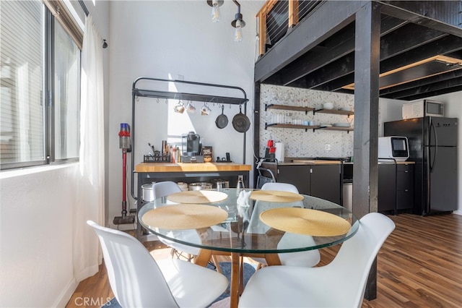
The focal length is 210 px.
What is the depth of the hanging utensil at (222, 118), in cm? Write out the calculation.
Edge pixels: (224, 106), (215, 125)
Physical size ≈ 33.3 cm
Size in the image = sqrt((224 - 215)^2 + (125 - 106)^2) = 21 px
Distance from the camera = focal length * physical size / size in the image = 210 * 33.3 / 21 = 333.0 cm
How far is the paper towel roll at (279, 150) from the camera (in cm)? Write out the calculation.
Edge pixels: (279, 142), (280, 162)
Physical size ≈ 34.3 cm
Size in the image = sqrt((280 - 279)^2 + (162 - 142)^2) = 20 px
Distance from the camera = focal length * physical size / size in the image = 210 * 34.3 / 20 = 360.1 cm
